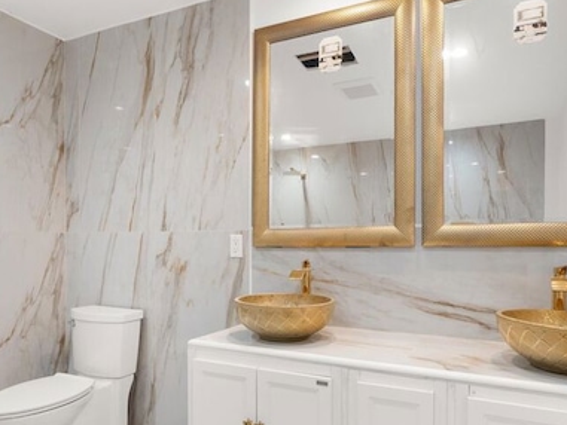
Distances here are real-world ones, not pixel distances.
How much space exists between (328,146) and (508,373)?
119cm

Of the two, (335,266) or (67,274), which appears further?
(67,274)

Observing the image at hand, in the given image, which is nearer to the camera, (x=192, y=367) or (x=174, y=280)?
(x=192, y=367)

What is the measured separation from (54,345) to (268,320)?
173 cm

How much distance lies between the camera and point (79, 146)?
8.99 ft

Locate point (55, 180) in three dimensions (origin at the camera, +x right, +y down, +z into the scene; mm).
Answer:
(-1389, -187, 2717)

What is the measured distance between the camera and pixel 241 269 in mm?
2211

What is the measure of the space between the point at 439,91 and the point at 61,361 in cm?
260

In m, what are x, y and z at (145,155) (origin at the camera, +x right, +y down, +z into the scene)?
(-0.78, -0.31, 2.52)

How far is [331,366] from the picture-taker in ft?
4.74

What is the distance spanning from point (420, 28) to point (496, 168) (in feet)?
2.16

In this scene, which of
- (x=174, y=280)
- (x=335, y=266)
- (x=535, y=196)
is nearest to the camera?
(x=535, y=196)

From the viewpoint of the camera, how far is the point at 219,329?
88.2 inches

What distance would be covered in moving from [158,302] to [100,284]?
452mm

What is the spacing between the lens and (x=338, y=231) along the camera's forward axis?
6.46 ft

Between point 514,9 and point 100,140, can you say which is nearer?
point 514,9

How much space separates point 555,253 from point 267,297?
1.18m

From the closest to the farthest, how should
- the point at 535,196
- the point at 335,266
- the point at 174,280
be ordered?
the point at 535,196 → the point at 335,266 → the point at 174,280

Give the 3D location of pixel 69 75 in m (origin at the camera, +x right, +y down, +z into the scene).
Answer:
(-1.33, -0.84, 2.81)

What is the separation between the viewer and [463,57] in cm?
180

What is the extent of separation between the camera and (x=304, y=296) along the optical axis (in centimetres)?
196

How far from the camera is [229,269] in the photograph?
224cm

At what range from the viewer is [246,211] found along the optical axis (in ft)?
7.26
